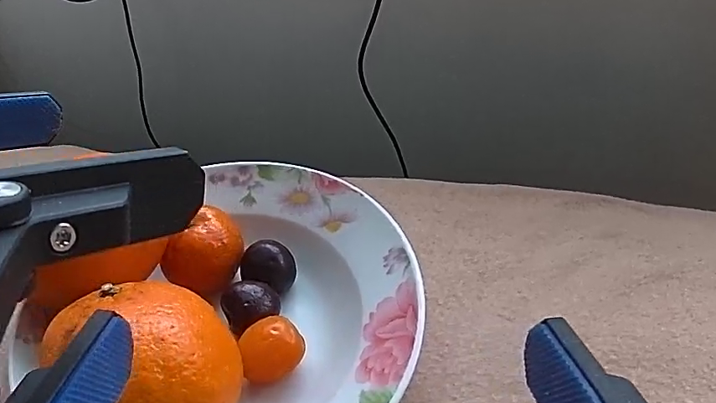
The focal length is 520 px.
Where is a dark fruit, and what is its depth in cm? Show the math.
Position in the image: (268, 262)
Opposite edges: (243, 253), (296, 275)
Apparent span = √((296 − 243)² + (275 − 253)²) = 57 px
Actual span ≈ 2.5 cm
Distance = focal length × actual span / apparent span = 520 × 2.5 / 57 = 22.8 cm
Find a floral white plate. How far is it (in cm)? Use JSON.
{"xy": [356, 300], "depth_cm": 20.9}
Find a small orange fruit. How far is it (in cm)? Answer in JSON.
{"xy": [272, 345], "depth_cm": 18.8}
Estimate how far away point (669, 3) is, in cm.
30.4
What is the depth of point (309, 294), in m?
0.226
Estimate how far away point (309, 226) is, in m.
0.242
